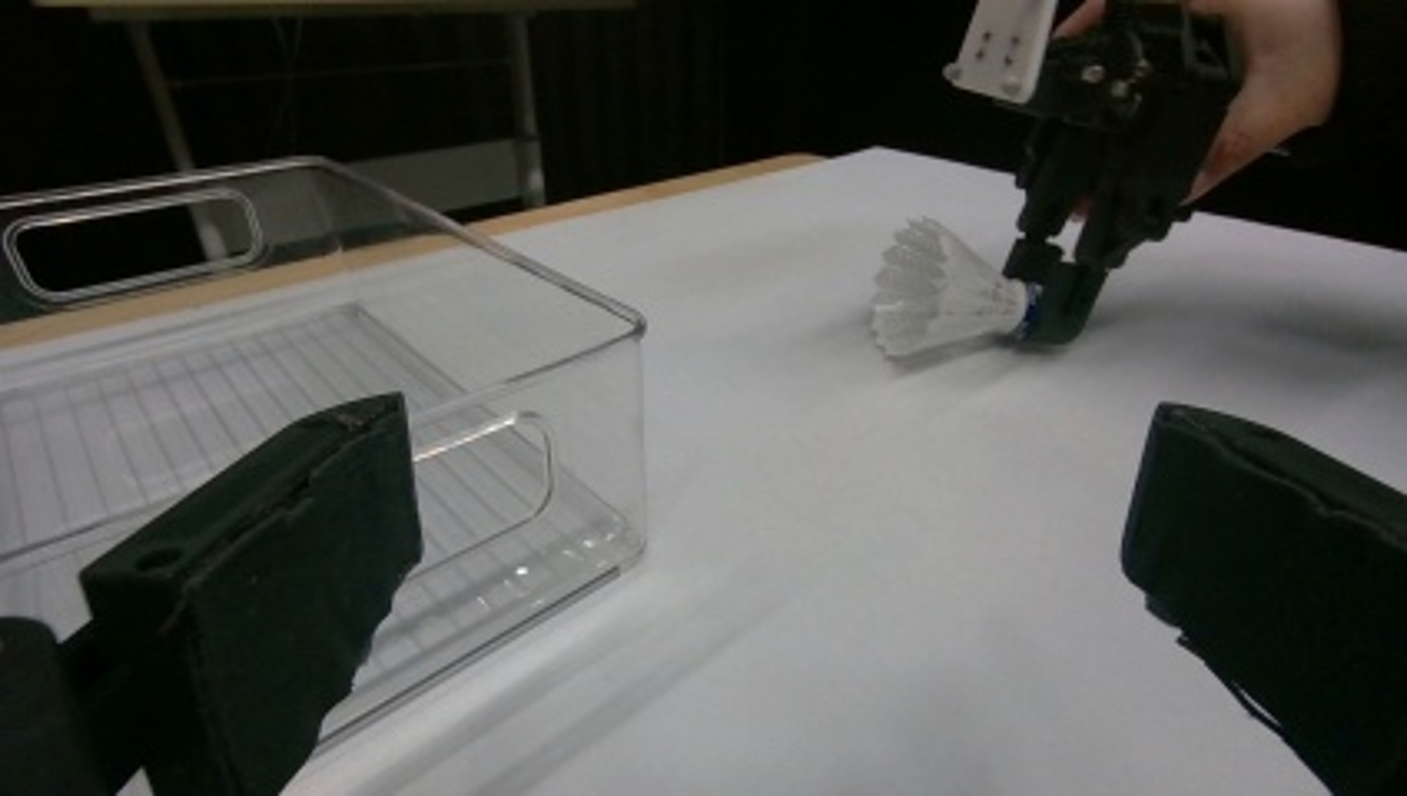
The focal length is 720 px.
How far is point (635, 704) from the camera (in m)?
0.178
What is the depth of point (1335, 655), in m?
0.063
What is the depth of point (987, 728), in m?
0.174
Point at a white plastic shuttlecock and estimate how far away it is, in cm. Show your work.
Pixel: (944, 300)
Edge pixels: (903, 356), (973, 256)
Size in pixels = √((973 − 903)² + (356 − 256)²) = 122 px
Actual size ≈ 5.4 cm
Depth = focal length × actual size ÷ size in pixels = 720 × 5.4 ÷ 122 = 31.9 cm
